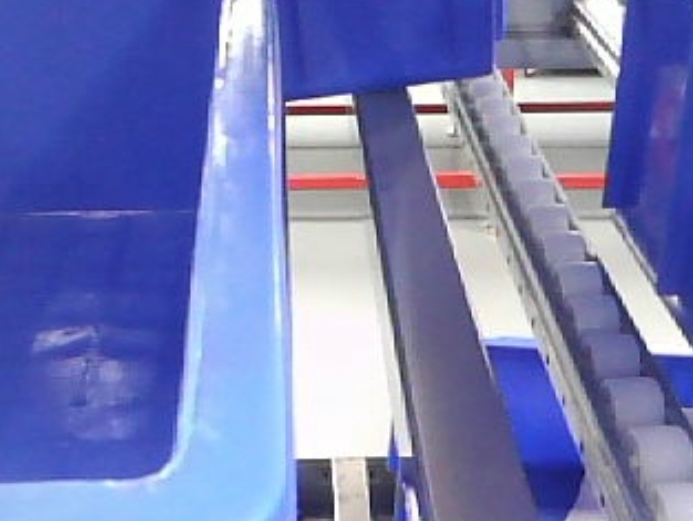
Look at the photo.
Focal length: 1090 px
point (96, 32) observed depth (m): 0.57
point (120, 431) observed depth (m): 0.44
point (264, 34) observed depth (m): 0.34
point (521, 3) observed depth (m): 1.06
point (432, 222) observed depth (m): 0.59
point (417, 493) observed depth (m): 0.40
